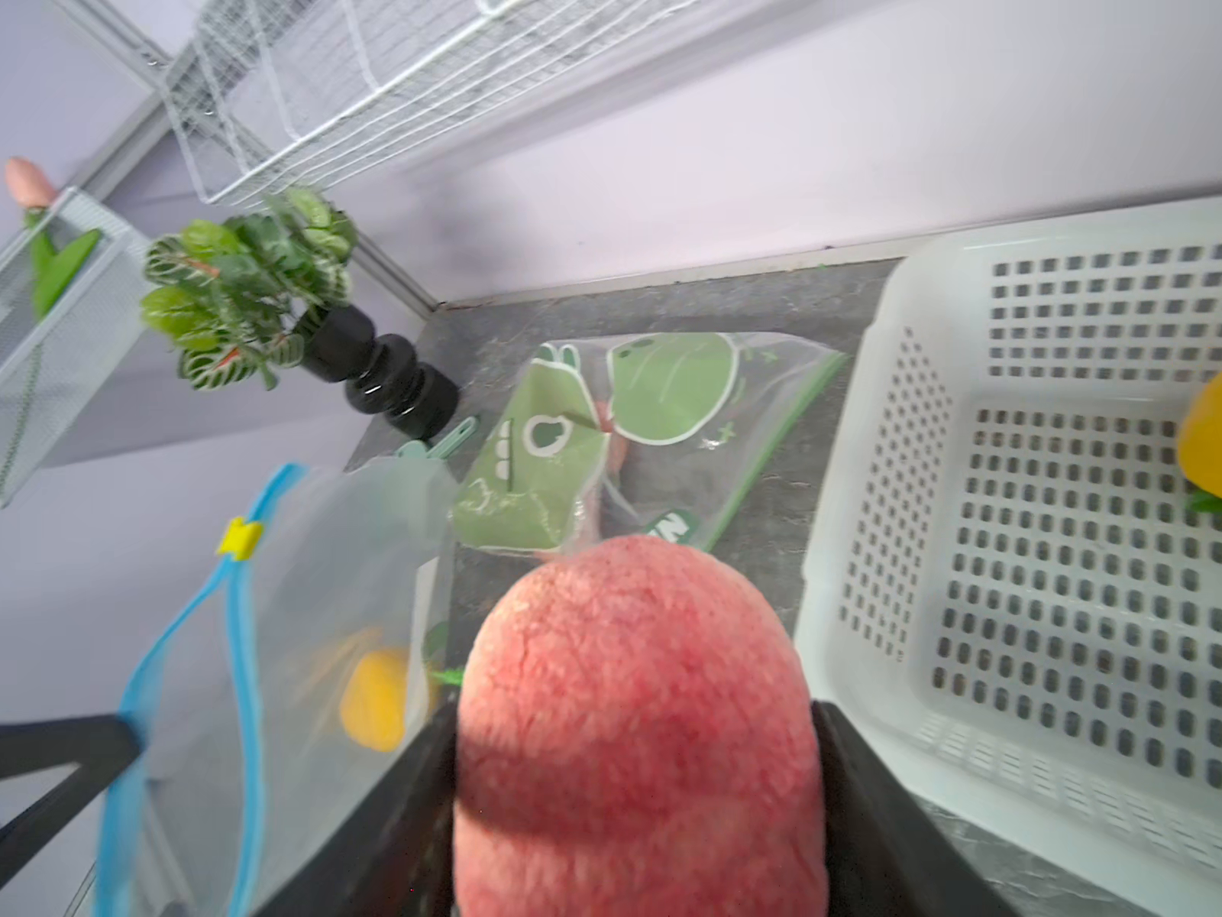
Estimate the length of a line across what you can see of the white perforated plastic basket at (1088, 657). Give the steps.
Actual size ≈ 26.5 cm
Edges: (1078, 217), (1078, 873)
Apparent size = 873 − 217 = 656 px
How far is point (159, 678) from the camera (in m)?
0.195
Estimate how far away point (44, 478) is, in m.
0.572
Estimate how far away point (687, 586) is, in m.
0.082
